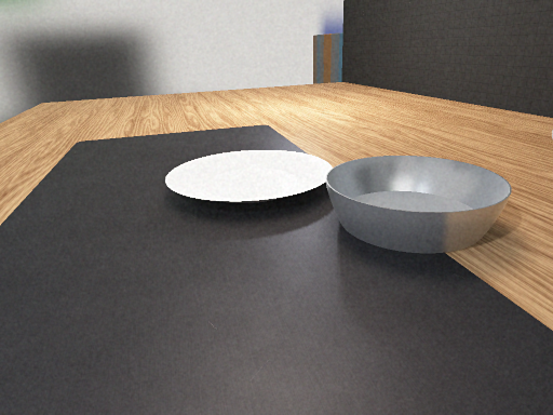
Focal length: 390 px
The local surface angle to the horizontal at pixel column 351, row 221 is 68 degrees.
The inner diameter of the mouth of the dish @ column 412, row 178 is 14.5 centimetres.
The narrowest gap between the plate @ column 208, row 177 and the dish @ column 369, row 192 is 2.1 centimetres.
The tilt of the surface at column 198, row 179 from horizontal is 22 degrees.
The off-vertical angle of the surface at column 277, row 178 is 90 degrees.
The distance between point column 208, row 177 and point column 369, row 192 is 19.1 centimetres.
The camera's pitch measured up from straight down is 67 degrees.
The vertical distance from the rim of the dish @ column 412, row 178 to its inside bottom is 3.4 centimetres.
